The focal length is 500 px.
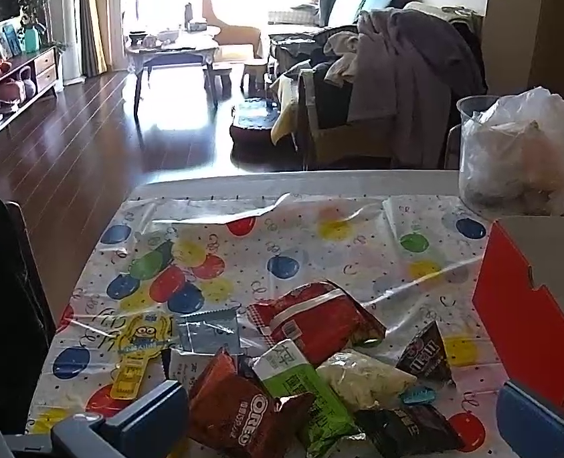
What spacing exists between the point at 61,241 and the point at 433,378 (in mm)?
2108

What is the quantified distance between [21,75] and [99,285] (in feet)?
12.02

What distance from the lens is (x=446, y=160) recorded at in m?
2.12

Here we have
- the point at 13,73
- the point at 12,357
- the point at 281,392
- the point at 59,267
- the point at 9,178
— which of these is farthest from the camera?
the point at 13,73

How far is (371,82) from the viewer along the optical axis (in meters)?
2.00

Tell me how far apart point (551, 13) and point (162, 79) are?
292.4cm

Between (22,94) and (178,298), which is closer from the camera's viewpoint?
(178,298)

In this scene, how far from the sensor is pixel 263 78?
381.2 cm

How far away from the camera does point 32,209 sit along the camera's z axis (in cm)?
243.0

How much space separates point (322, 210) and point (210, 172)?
2.15m

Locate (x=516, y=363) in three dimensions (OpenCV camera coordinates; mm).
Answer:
(215, 123, 414)

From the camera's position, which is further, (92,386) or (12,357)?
(12,357)

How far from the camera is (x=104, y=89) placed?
430.8 cm

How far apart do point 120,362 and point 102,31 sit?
4.86 metres

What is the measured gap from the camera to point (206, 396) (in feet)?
1.14

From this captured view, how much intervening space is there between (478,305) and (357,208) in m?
0.25

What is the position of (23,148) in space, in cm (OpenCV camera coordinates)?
(-183.3, -59.1, 318.1)

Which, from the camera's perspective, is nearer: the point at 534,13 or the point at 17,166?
the point at 534,13

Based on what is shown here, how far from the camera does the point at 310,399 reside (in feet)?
1.22

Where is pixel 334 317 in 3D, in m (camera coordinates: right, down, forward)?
(0.049, 0.084, 0.468)

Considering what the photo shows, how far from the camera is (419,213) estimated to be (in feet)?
2.30

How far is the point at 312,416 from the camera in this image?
0.37 metres

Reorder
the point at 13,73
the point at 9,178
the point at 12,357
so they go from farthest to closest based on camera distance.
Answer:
the point at 13,73, the point at 9,178, the point at 12,357
